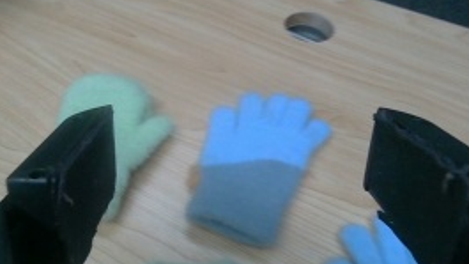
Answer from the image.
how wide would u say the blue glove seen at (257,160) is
About 7.3 cm
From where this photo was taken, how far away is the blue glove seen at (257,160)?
About 26.5 cm
